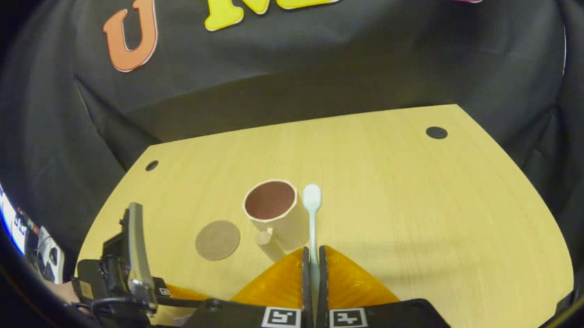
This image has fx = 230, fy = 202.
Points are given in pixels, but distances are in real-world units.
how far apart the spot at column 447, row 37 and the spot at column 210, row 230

~70.9 centimetres

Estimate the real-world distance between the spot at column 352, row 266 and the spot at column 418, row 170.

~33.7 centimetres

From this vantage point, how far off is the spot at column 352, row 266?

~11.4 centimetres

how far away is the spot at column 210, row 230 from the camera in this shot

~38.9 centimetres

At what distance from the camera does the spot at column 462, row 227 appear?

~25.7 centimetres

